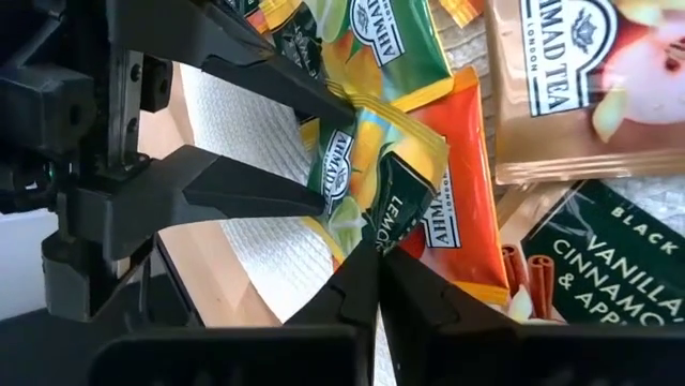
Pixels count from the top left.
Estimate depth: pixel (461, 336).
a. 84 millimeters
b. 48 millimeters
c. 148 millimeters
-> b.
Estimate depth: pixel (115, 76).
a. 53 millimeters
b. 527 millimeters
c. 114 millimeters
d. 245 millimeters
-> c.
Estimate depth: pixel (65, 138).
a. 102 millimeters
b. 50 millimeters
-> a.
Estimate depth: pixel (455, 167).
a. 42 millimeters
b. 65 millimeters
c. 155 millimeters
d. 100 millimeters
-> d.
Estimate depth: pixel (660, 105).
a. 69 millimeters
b. 136 millimeters
c. 269 millimeters
-> a.
Estimate depth: pixel (565, 181).
a. 26 millimeters
b. 46 millimeters
c. 152 millimeters
d. 84 millimeters
-> d.
